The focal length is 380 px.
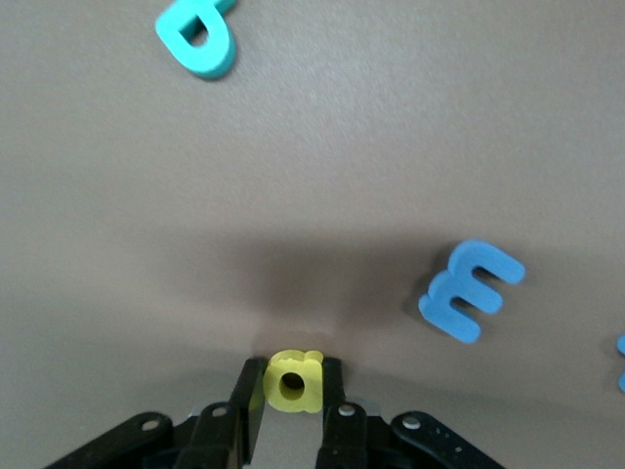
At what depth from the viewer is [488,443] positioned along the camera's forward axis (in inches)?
6.24

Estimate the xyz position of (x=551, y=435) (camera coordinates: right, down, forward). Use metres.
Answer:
(0.098, 0.081, 0.155)

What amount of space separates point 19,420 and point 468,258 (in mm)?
210

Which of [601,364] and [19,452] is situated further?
[19,452]

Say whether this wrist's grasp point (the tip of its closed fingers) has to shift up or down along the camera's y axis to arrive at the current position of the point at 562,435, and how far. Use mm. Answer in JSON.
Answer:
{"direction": "down", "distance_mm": 19}

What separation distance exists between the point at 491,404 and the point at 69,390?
183 millimetres

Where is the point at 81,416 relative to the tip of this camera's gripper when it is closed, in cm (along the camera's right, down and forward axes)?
(-9.6, 1.8, 0.6)

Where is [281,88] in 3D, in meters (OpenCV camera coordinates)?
(-0.013, -0.056, 0.141)

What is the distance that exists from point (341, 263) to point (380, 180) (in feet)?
0.117

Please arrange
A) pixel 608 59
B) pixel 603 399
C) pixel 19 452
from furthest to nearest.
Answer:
pixel 19 452
pixel 603 399
pixel 608 59

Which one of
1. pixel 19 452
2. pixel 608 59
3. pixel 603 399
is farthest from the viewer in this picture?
pixel 19 452

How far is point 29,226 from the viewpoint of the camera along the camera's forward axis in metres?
0.157

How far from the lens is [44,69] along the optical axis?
0.146 meters

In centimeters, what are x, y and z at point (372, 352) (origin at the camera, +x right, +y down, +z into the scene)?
(2.3, 4.7, 15.5)

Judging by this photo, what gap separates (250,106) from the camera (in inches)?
5.62

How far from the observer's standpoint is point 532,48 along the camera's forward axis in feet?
0.435

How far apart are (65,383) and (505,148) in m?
0.209

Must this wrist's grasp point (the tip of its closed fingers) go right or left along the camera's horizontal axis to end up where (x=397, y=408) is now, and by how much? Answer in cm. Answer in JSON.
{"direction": "right", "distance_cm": 4.5}

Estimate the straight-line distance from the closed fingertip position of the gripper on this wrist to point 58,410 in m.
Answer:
0.108

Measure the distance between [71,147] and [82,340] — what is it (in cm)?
8.2

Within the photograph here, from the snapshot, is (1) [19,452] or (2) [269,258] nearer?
(2) [269,258]

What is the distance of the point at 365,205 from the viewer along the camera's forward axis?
0.478 ft

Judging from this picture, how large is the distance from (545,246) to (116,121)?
6.80 inches

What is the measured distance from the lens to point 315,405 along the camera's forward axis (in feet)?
0.514

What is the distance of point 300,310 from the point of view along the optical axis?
0.508 feet

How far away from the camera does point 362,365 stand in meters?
0.157
